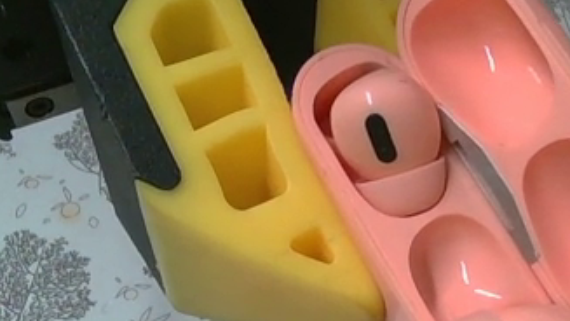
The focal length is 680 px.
> Before grasping, the arm should get the earbud seen at (x=386, y=124) into the image centre. Should the camera yaw left or right?
A. right B. left
A.
> For someone looking through this camera's viewfinder, is the earbud seen at (x=386, y=124) on their left or right?
A. left B. right
B.
